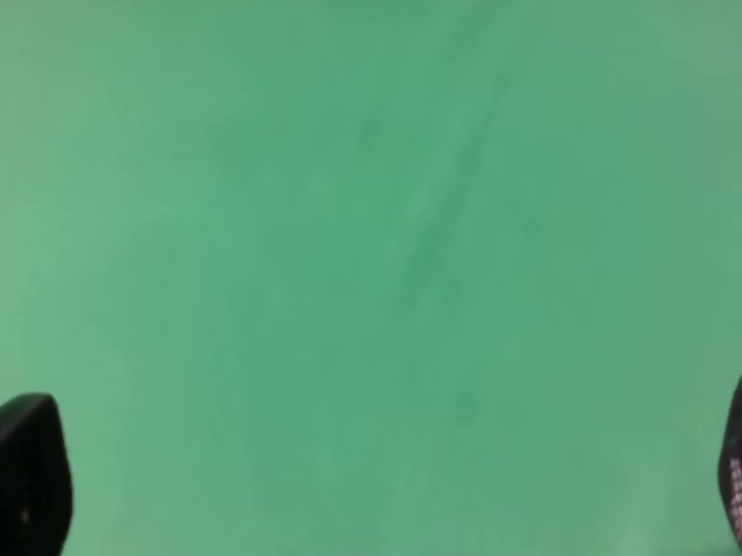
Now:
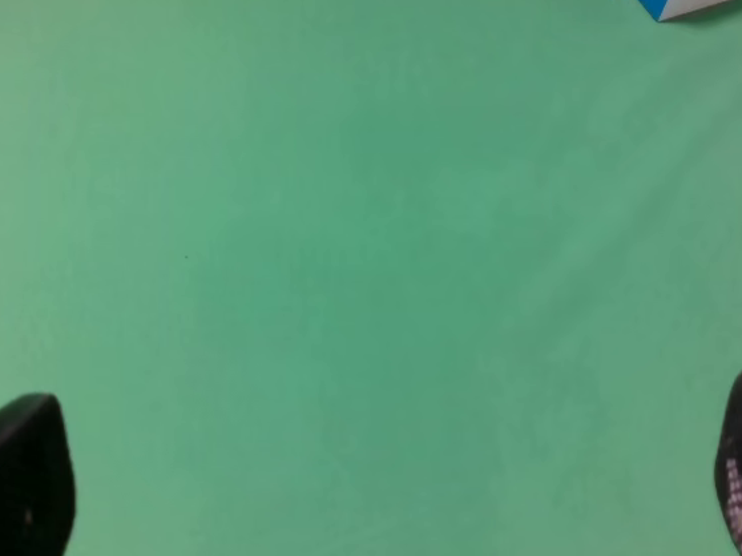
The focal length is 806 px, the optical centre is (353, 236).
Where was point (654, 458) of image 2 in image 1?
[526, 378]
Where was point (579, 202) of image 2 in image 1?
[405, 160]
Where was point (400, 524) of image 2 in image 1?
[308, 513]
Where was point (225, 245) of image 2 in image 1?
[66, 290]
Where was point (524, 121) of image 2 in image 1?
[337, 95]
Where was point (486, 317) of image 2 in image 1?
[344, 291]
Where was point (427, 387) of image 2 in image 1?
[304, 374]
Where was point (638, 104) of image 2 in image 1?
[438, 54]
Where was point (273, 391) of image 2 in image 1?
[151, 422]
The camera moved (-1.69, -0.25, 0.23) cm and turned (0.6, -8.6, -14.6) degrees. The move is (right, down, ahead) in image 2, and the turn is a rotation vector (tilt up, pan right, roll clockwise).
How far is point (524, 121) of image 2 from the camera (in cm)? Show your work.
Same point in image 1: (337, 95)
Lens distortion: small
Corrected for the turn = (337, 95) rotated by (-0.6, 8.6, 14.6) degrees = (493, 118)
Disparity in x = 493 - 524 = -31 px
Pixels from centre = 493 - 353 = 140 px
Depth = (focal length * move right - pixels from centre * move ahead) / disparity = (806 * (-1.69) - 140 * 0.23) / (-31) = (-1362.14 - 32.2) / (-31) = -1394.34 / (-31) = 45.0 cm
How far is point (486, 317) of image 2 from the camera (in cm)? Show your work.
Same point in image 1: (344, 291)
Lens distortion: small
Corrected for the turn = (344, 291) rotated by (-0.6, 8.6, 14.6) degrees = (450, 311)
Disparity in x = 450 - 486 = -36 px
Pixels from centre = 450 - 353 = 97 px
Depth = (focal length * move right - pixels from centre * move ahead) / disparity = (806 * (-1.69) - 97 * 0.23) / (-36) = (-1362.14 - 22.31) / (-36) = -1384.45 / (-36) = 38.5 cm
